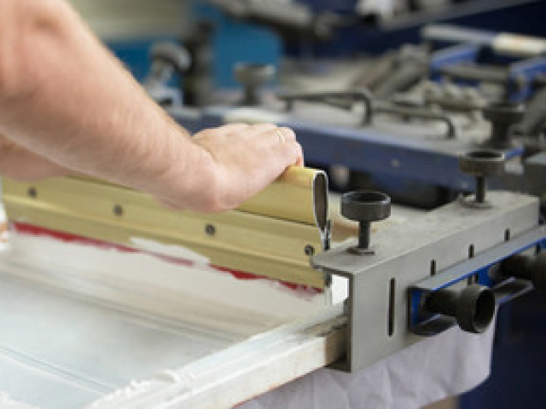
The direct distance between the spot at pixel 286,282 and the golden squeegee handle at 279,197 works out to nine centimetres.
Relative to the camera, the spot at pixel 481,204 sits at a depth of one hundred fifty-seven centimetres.
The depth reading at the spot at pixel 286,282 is one hundred fifty-five centimetres.
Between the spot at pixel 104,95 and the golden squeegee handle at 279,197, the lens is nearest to the spot at pixel 104,95.
